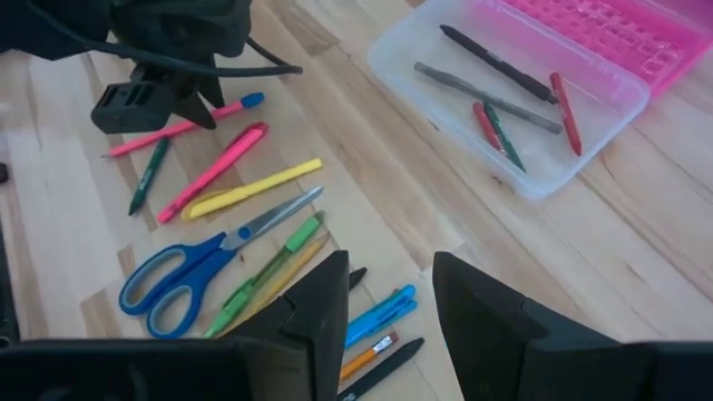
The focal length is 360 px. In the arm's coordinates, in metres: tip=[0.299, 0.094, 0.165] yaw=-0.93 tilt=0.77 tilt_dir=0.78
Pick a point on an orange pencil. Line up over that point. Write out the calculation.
Orange pencil: pixel (387, 341)
Spot straight below the gripper: (402, 322)
Error right in the image ~ -0.012 m
Error up in the image ~ -0.014 m
Image right, in the arm's axes = (cos(yaw), sin(yaw)) = (cos(-0.93), sin(-0.93)) = (0.598, -0.802)
Image up, in the arm's axes = (-sin(yaw), cos(yaw)) = (0.802, 0.598)
Move = error right * image right + error up * image up = -0.012 * (0.598, -0.802) + (-0.014) * (0.802, 0.598) = (-0.018, 0.001) m
Goal = tip + move = (0.299, 0.094) + (-0.018, 0.001) = (0.281, 0.095) m
Length of the move = sqrt((-0.018)**2 + 0.001**2) = 0.018 m
Lined up to begin with (within 0.02 m)? 0.018 < 0.02, so yes
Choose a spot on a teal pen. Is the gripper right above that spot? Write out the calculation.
Teal pen: pixel (159, 152)
Spot straight below the gripper: (402, 322)
Error right in the image ~ -0.241 m
Error up in the image ~ 0.170 m
Image right, in the arm's axes = (cos(yaw), sin(yaw)) = (cos(-0.93), sin(-0.93)) = (0.598, -0.802)
Image up, in the arm's axes = (-sin(yaw), cos(yaw)) = (0.802, 0.598)
Move = error right * image right + error up * image up = -0.241 * (0.598, -0.802) + 0.170 * (0.802, 0.598) = (-0.008, 0.295) m
Goal = tip + move = (0.299, 0.094) + (-0.008, 0.295) = (0.291, 0.389) m
Length of the move = sqrt((-0.008)**2 + 0.295**2) = 0.295 m
Lined up (within 0.02 m)? 0.295 >= 0.02, so no
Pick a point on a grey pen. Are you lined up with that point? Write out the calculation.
Grey pen: pixel (441, 77)
Spot straight below the gripper: (402, 322)
Error right in the image ~ 0.050 m
Error up in the image ~ 0.231 m
Image right, in the arm's axes = (cos(yaw), sin(yaw)) = (cos(-0.93), sin(-0.93)) = (0.598, -0.802)
Image up, in the arm's axes = (-sin(yaw), cos(yaw)) = (0.802, 0.598)
Move = error right * image right + error up * image up = 0.050 * (0.598, -0.802) + 0.231 * (0.802, 0.598) = (0.215, 0.098) m
Goal = tip + move = (0.299, 0.094) + (0.215, 0.098) = (0.514, 0.192) m
Length of the move = sqrt(0.215**2 + 0.098**2) = 0.236 m
Lined up (within 0.02 m)? 0.236 >= 0.02, so no
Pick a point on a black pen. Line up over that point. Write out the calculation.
Black pen: pixel (526, 81)
Spot straight below the gripper: (402, 322)
Error right in the image ~ 0.127 m
Error up in the image ~ 0.214 m
Image right, in the arm's axes = (cos(yaw), sin(yaw)) = (cos(-0.93), sin(-0.93)) = (0.598, -0.802)
Image up, in the arm's axes = (-sin(yaw), cos(yaw)) = (0.802, 0.598)
Move = error right * image right + error up * image up = 0.127 * (0.598, -0.802) + 0.214 * (0.802, 0.598) = (0.248, 0.026) m
Goal = tip + move = (0.299, 0.094) + (0.248, 0.026) = (0.547, 0.120) m
Length of the move = sqrt(0.248**2 + 0.026**2) = 0.249 m
Lined up to begin with (within 0.02 m)? 0.249 >= 0.02, so no
